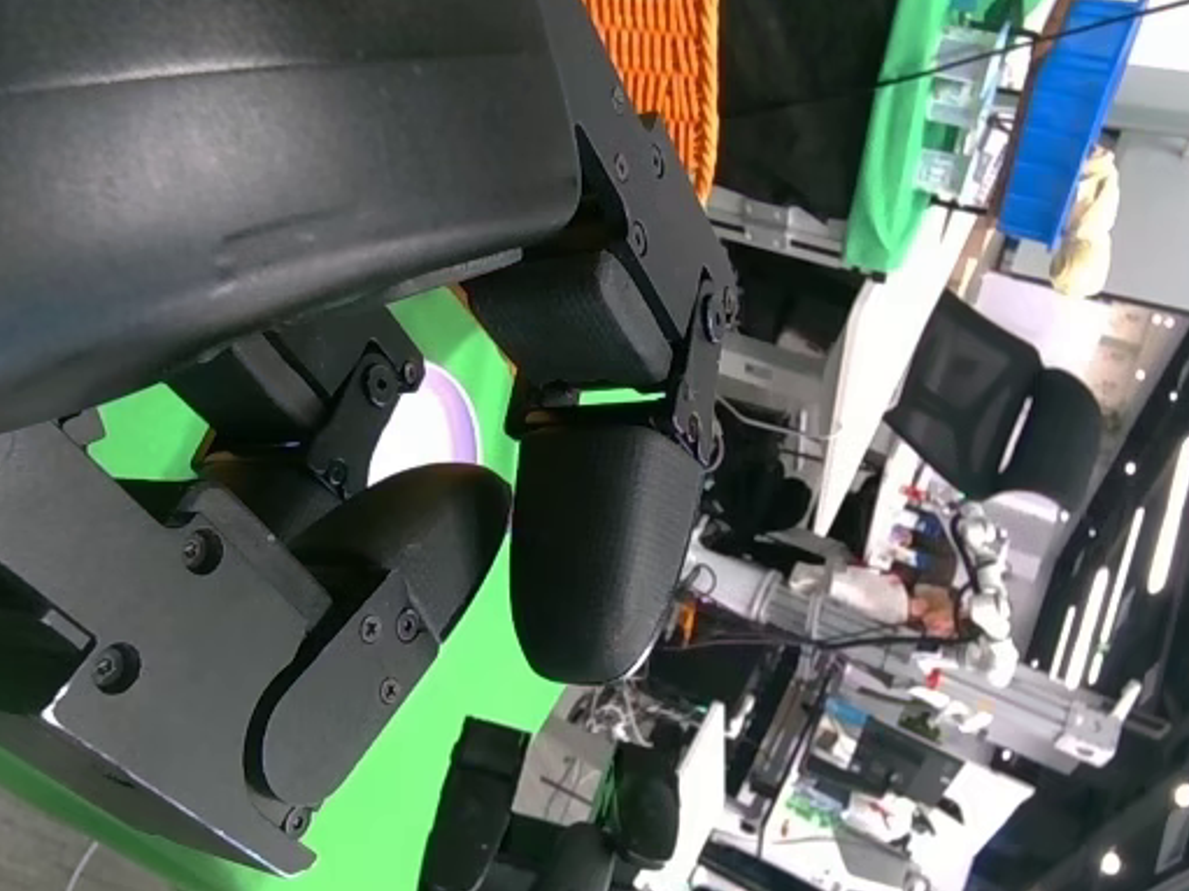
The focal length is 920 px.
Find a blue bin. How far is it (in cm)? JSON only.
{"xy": [1076, 89], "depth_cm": 97.2}
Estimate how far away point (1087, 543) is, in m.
5.061
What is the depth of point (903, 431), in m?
2.084
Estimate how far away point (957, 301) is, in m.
2.213
